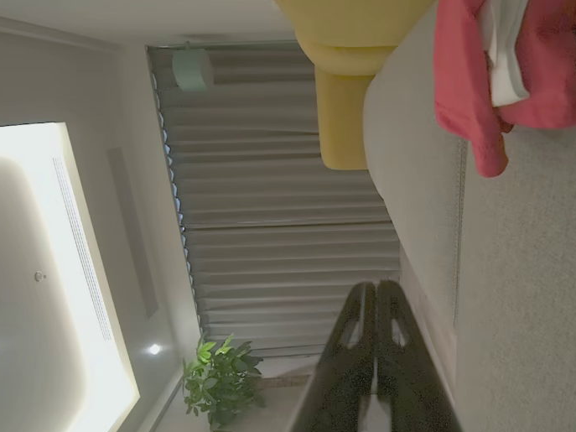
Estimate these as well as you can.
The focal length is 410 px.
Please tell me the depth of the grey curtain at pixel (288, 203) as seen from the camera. 3.89 m
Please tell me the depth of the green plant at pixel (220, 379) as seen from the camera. 3.37 m
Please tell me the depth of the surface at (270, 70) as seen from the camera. 3.63 m
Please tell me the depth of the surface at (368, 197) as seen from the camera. 3.77 m
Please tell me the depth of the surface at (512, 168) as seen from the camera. 0.25 m
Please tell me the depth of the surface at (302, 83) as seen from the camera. 3.62 m
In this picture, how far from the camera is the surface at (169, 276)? 4.13 m
